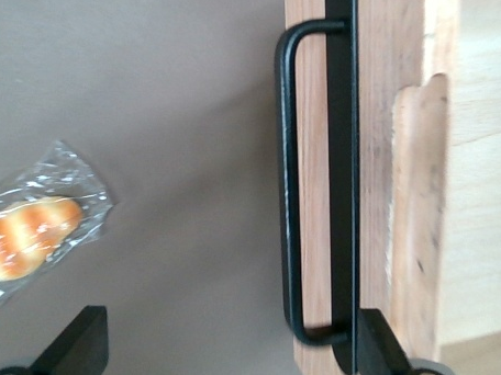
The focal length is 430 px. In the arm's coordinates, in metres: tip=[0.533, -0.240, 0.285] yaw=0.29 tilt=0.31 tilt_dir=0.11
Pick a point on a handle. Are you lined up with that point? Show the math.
Handle: at (290, 186)
Spot straight below the gripper: (162, 152)
Error right in the picture ~ 0.038 m
Error up in the picture ~ 0.029 m, ignoring height (the point only appears below the landing spot because of the viewpoint)
Picture right, in the arm's axes = (cos(yaw), sin(yaw)) = (cos(0.29), sin(0.29)) = (0.958, 0.286)
Picture up, in the arm's axes = (-sin(yaw), cos(yaw)) = (-0.286, 0.958)
Move = error right * picture right + error up * picture up = 0.038 * (0.958, 0.286) + 0.029 * (-0.286, 0.958) = (0.028, 0.039) m
New position = tip + move = (0.533, -0.240) + (0.028, 0.039) = (0.561, -0.201) m
Length of the move = sqrt(0.028**2 + 0.039**2) = 0.048 m
Lined up (within 0.02 m)? 0.048 >= 0.02, so no
